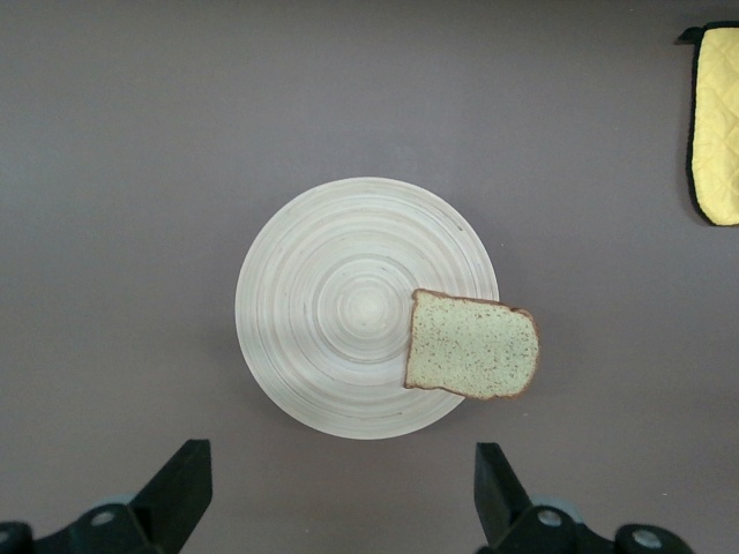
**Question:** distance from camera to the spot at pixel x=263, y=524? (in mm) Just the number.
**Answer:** 564

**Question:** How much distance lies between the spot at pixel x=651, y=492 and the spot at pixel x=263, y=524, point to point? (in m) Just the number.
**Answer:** 0.494

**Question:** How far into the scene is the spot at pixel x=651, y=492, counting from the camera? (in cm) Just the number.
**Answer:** 56.3

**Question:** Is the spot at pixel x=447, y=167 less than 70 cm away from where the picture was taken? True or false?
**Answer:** true

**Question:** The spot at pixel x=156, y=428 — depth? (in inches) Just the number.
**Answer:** 21.7

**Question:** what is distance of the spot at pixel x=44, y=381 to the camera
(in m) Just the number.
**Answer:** 0.543

